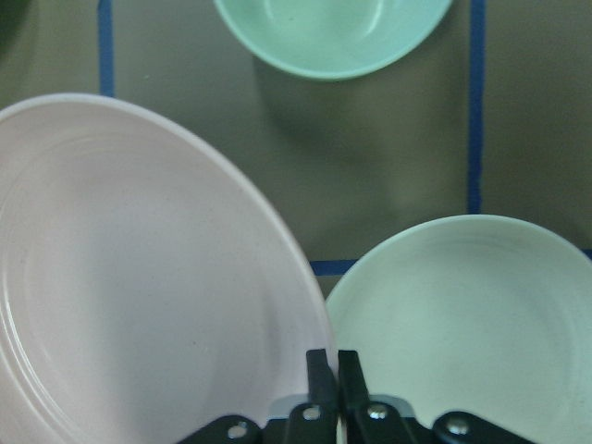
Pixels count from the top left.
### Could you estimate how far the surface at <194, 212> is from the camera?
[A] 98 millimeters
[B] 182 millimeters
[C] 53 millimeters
B

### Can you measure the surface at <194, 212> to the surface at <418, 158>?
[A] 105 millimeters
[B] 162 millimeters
B

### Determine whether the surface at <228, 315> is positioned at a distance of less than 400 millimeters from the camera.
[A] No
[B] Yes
B

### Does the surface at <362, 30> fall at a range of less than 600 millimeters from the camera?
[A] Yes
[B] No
A

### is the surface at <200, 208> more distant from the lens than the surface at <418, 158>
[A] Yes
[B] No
B

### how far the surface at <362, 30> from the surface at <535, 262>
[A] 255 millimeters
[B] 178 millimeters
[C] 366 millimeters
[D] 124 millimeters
B

